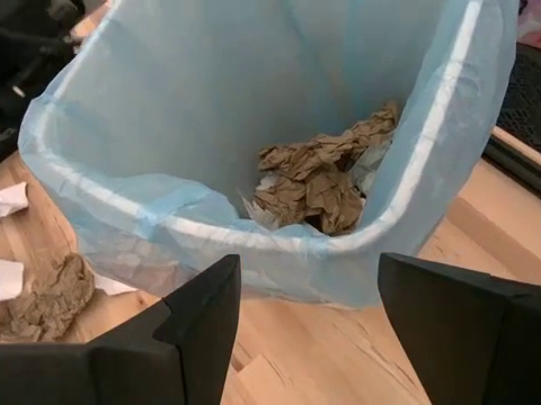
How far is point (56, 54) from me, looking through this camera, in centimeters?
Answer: Approximately 38.1 cm.
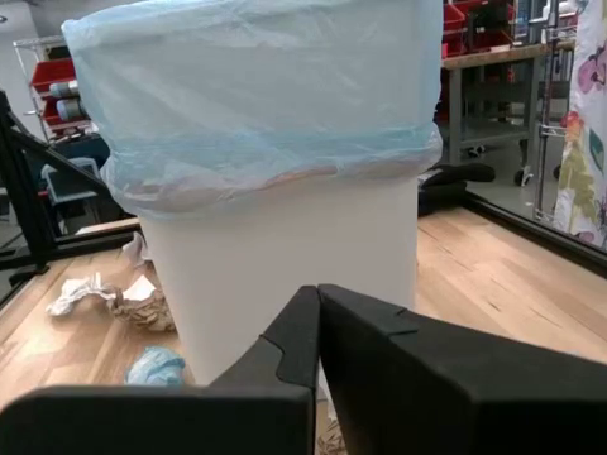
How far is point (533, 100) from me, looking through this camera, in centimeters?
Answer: Approximately 326.5 cm.
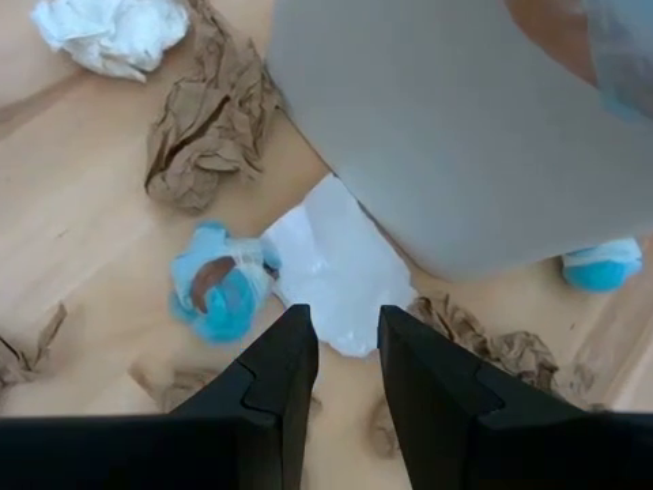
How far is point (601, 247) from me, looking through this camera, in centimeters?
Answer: Approximately 26.3 cm.
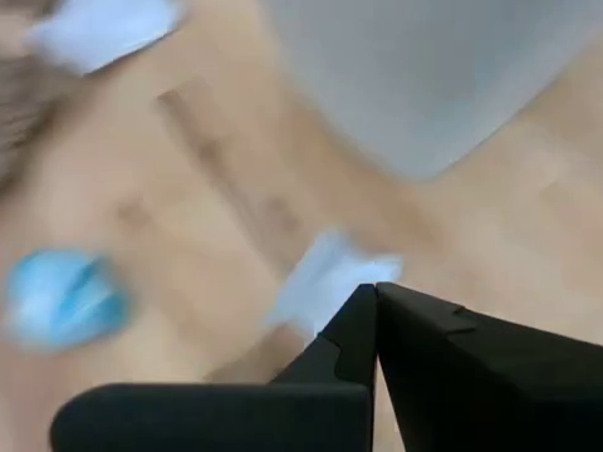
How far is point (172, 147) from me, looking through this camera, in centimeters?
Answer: Approximately 26.3 cm.
